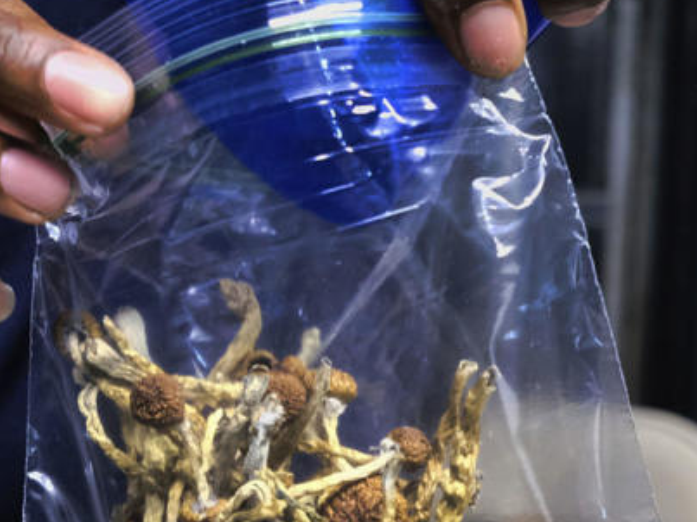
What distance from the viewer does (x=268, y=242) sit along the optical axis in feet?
1.29

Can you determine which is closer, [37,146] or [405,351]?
[37,146]

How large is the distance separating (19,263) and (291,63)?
24 cm

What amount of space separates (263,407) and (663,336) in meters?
3.67

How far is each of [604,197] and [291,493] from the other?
12.5 ft

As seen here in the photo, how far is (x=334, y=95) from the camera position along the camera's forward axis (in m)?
0.35

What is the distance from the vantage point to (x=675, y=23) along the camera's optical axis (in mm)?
3797

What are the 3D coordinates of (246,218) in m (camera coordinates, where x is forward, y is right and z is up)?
(0.39, -0.04, 0.02)

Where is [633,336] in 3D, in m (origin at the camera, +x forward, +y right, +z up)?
(3.87, 1.02, -0.27)

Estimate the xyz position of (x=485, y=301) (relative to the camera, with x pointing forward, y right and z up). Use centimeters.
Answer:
(40, 5, -2)

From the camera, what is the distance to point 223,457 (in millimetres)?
368

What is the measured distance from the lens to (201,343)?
1.32 ft

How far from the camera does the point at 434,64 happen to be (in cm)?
36

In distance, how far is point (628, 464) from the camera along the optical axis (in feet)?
1.23

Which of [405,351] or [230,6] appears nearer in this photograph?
[230,6]

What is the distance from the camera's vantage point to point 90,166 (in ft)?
1.21

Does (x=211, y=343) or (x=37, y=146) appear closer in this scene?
(x=37, y=146)

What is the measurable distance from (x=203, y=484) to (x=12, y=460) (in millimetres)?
197

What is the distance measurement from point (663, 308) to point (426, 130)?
12.0 feet

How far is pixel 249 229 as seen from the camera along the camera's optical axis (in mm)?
392

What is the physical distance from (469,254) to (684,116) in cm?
360
